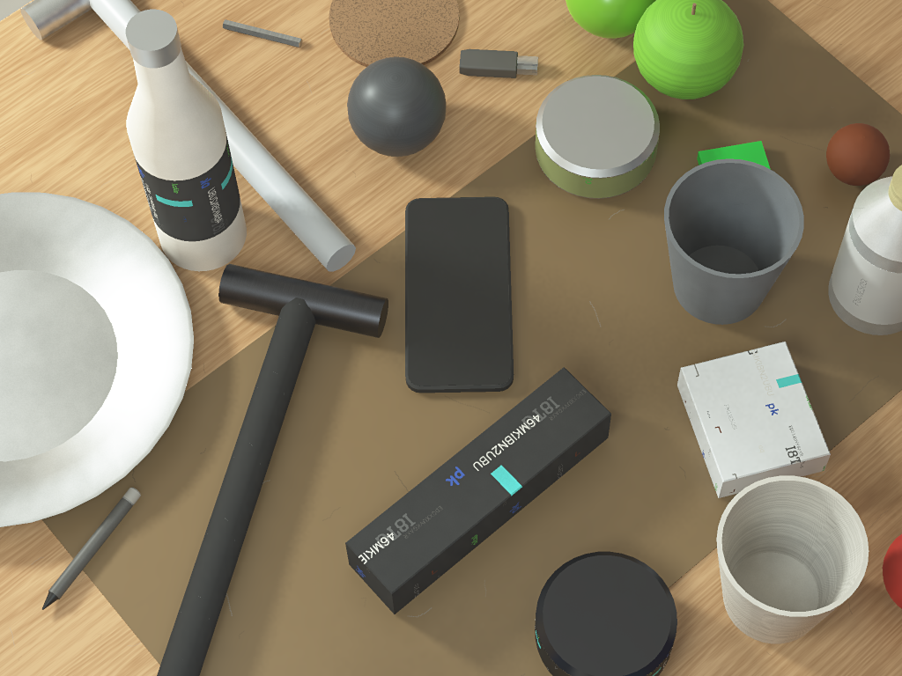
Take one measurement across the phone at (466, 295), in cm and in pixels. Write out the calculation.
True size ≈ 7.1 cm
Edges: (405, 295), (511, 295)
Apparent size = 511 - 405 = 106 px
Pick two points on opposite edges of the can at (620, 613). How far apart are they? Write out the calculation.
True size ≈ 8.4 cm
Edges: (536, 613), (676, 613)
Apparent size = 676 - 536 = 140 px
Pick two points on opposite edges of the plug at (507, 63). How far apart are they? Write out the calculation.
True size ≈ 5.5 cm
Edges: (459, 62), (537, 65)
Apparent size = √((537 - 459)² + (65 - 62)²) = 78 px
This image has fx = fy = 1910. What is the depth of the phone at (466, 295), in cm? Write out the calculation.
Distance = focal length · true size / apparent size = 1910 · 7.1 / 106 = 127.9 cm
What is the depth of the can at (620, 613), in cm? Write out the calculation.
Distance = focal length · true size / apparent size = 1910 · 8.4 / 140 = 114.6 cm
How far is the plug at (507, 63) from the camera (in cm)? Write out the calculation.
Distance = focal length · true size / apparent size = 1910 · 5.5 / 78 = 134.7 cm
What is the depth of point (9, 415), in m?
1.247
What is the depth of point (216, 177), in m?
1.215
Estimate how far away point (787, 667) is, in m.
1.165
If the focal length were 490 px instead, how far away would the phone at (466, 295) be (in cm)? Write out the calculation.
Distance = focal length · true size / apparent size = 490 · 7.1 / 106 = 32.8 cm
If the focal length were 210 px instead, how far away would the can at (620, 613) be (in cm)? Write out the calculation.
Distance = focal length · true size / apparent size = 210 · 8.4 / 140 = 12.6 cm
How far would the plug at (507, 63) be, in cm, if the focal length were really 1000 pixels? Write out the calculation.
Distance = focal length · true size / apparent size = 1000 · 5.5 / 78 = 70.5 cm
